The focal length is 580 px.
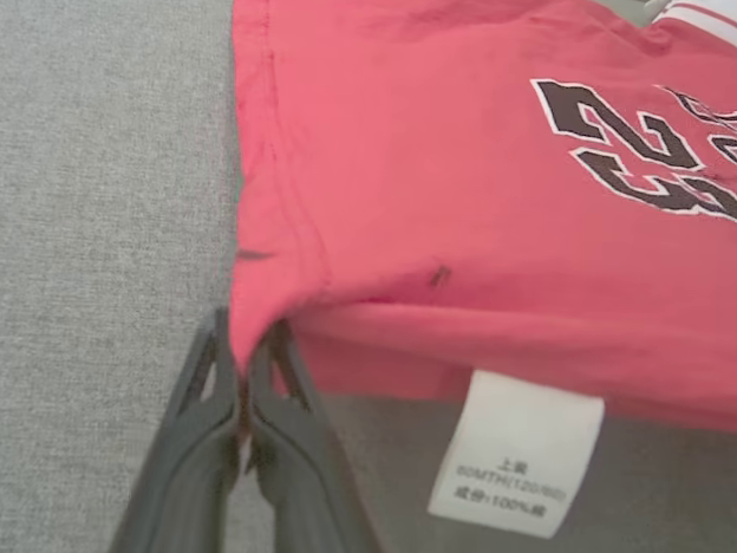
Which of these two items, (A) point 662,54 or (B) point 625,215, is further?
(A) point 662,54

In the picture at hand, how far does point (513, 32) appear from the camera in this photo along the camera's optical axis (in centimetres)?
32.4

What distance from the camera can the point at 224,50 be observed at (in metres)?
0.257

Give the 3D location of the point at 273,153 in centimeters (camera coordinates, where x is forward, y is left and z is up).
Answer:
(19.4, 3.2, 4.2)

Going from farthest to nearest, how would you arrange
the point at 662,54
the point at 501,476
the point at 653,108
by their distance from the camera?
the point at 662,54 > the point at 653,108 > the point at 501,476

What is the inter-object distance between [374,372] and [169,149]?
13.5 cm

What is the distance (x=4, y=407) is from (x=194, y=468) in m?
0.110

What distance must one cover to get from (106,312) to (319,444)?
11.9 centimetres

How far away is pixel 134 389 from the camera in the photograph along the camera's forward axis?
159mm

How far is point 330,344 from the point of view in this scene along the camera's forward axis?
0.119 metres

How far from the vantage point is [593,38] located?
34.6 centimetres

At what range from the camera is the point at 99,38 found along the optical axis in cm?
23.9

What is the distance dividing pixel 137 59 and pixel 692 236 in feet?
0.745

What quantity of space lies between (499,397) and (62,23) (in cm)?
24.3

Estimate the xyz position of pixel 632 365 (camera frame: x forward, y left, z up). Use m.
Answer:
(0.130, -0.053, -0.018)

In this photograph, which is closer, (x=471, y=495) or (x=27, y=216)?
(x=471, y=495)

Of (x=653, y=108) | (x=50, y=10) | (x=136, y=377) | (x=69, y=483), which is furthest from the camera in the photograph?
(x=653, y=108)

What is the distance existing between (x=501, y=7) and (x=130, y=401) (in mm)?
289

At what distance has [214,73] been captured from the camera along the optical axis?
0.245m

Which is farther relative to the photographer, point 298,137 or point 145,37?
point 145,37

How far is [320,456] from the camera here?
0.072 meters

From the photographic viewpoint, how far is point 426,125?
0.775ft

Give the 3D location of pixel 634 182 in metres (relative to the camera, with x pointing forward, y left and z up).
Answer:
(0.256, -0.104, 0.038)
